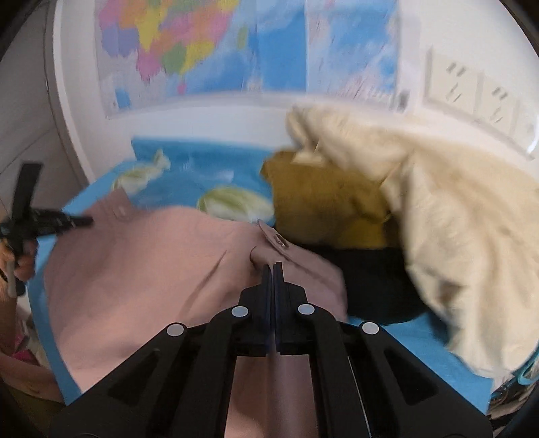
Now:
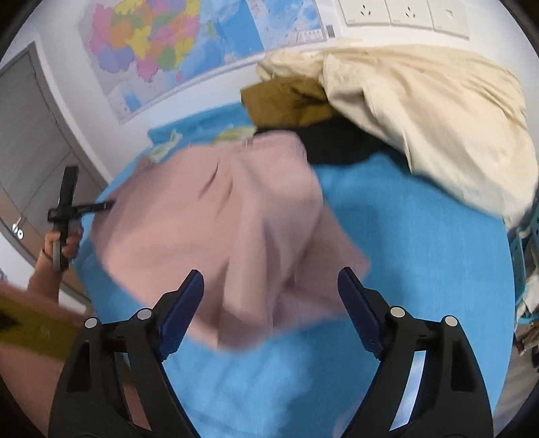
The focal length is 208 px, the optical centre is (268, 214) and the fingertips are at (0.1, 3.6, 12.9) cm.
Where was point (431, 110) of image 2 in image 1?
[500, 304]
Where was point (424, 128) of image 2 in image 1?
[485, 321]
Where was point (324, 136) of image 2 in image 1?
[365, 270]
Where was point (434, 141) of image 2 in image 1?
[483, 331]
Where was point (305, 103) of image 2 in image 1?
[355, 217]
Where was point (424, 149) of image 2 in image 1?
[472, 337]
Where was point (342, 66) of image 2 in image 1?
[436, 206]
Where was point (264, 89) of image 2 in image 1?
[310, 183]
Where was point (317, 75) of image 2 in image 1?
[382, 179]
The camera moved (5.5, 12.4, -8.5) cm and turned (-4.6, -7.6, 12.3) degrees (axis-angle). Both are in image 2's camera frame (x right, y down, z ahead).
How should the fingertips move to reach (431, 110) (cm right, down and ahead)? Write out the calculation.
Same point in image 1: (500, 304)
Lens distortion: too large to triangulate
Depth by eye ≈ 12.8 cm
Right of the camera ≈ 15.0 cm
Down from the camera ≈ -9.6 cm
Offset = (right, down, depth) - fingertips = (15.0, -9.6, 12.8) - (0.1, 3.6, 12.9) = (14.9, -13.2, -0.1) cm
Between the fingers? no
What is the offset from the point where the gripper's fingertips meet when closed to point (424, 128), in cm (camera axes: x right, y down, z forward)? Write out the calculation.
Same point in image 1: (485, 321)
Lens distortion: too large to triangulate
Depth by eye ≈ 14.3 cm
Right of the camera ≈ 14.9 cm
Down from the camera ≈ -8.2 cm
Offset = (right, down, depth) - fingertips = (14.9, -8.2, 14.3) - (0.1, 3.6, 12.9) = (14.8, -11.8, 1.4) cm
Between the fingers? no
